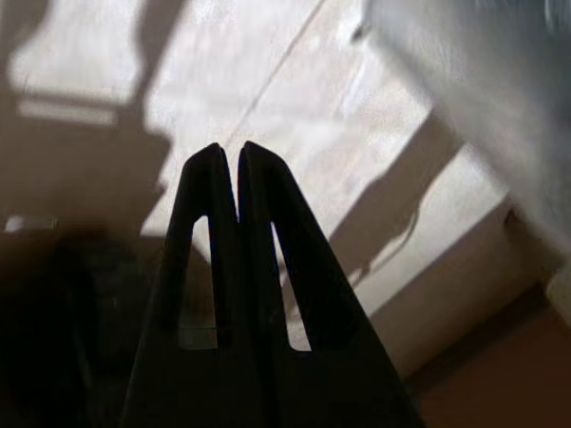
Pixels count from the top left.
[request] What is the distance between pixel (x=400, y=246) and pixel (x=351, y=26), measured point to point, in inches?
[reply] It comes to 16.9 in.
[request] What is the distance between pixel (x=541, y=386) and pixel (x=54, y=244), measured point to point, in inches?
[reply] It comes to 40.4 in.
[request] What is the distance between pixel (x=358, y=63) and pixel (x=206, y=11), measured point to point, in inches?
[reply] It comes to 6.3 in.
[request] In this picture, how far from the camera is pixel (x=541, y=386), in inches?
[reply] It's about 49.4 in away.
[request] Depth to pixel (x=54, y=244), please. Measure in inches.
[reply] Somewhere near 21.2 in.
